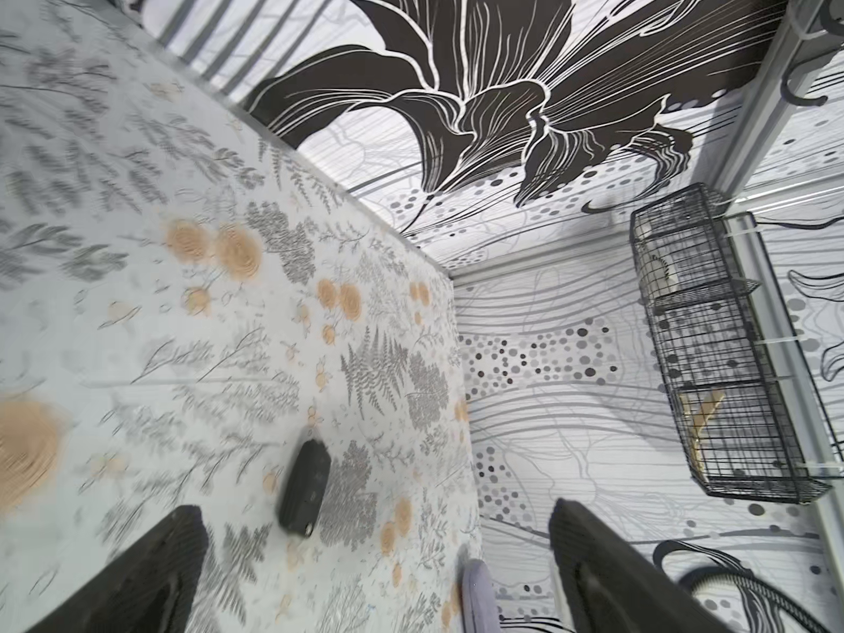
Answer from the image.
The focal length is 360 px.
Along where the gripper points, the separation between its tips and the black car key @ 309,475 is 14.8 centimeters.
To bring the tool in line with the black car key @ 309,475, nudge it left.
